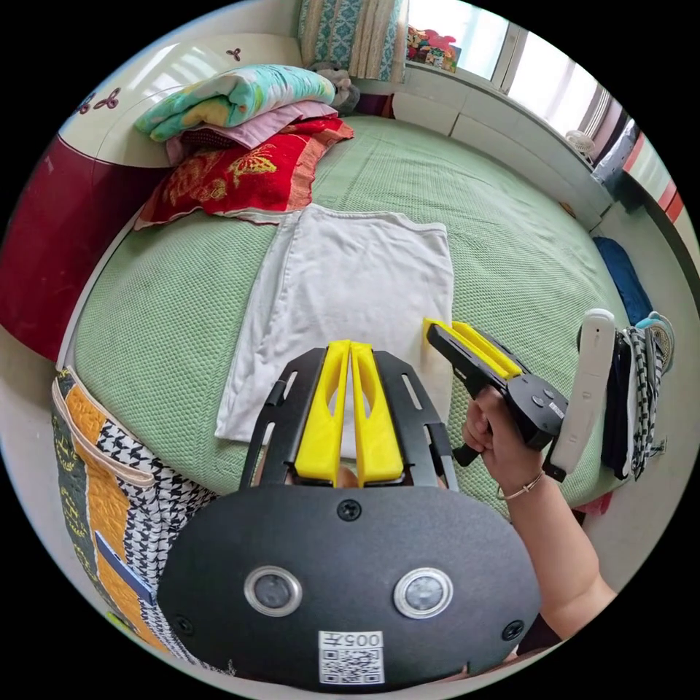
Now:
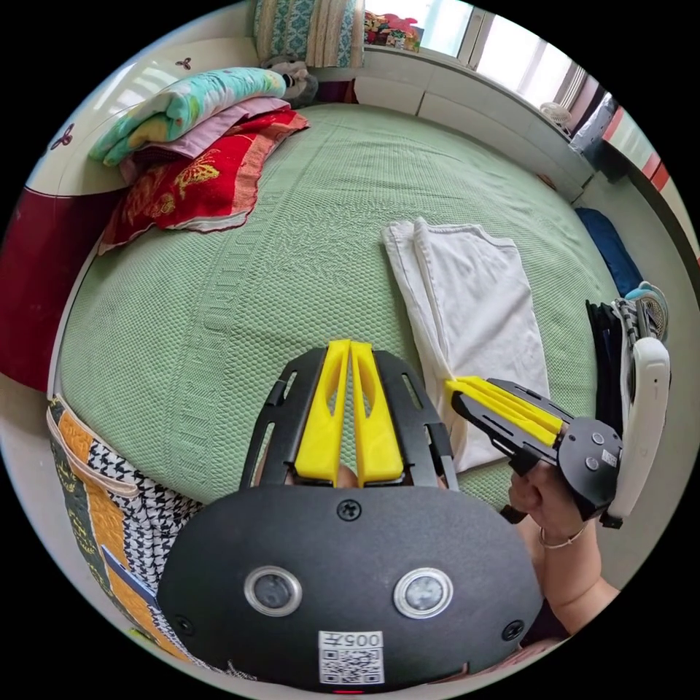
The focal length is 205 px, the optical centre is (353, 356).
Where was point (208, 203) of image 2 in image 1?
[263, 195]
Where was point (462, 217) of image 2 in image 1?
[498, 242]
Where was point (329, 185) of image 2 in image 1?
[380, 198]
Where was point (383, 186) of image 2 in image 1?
[429, 205]
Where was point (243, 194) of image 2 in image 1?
[298, 193]
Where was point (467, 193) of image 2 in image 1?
[500, 219]
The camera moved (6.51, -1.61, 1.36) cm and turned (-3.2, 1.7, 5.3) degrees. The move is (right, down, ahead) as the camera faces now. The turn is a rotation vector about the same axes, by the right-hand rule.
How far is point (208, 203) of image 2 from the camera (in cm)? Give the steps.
In image 1: (263, 195)
Lens distortion: too large to triangulate
Depth ≈ 26.4 cm
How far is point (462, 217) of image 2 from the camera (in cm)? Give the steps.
In image 1: (498, 242)
Lens distortion: too large to triangulate
Depth ≈ 33.9 cm
